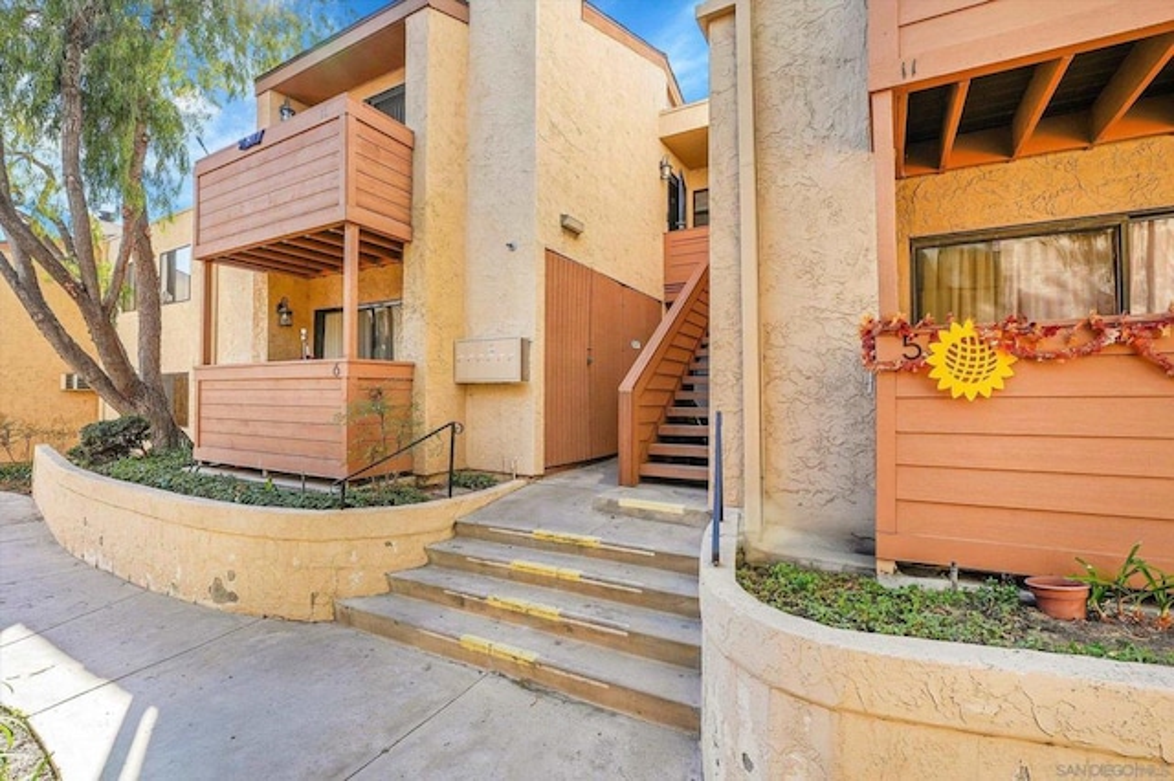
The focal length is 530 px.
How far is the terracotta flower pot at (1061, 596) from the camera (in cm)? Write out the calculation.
Opposite edges: (1027, 589), (1089, 589)
Real size ≈ 27.7 cm
Apparent size = 1089 − 1027 = 62 px
Depth = focal length × real size / apparent size = 530 × 27.7 / 62 = 236.8 cm
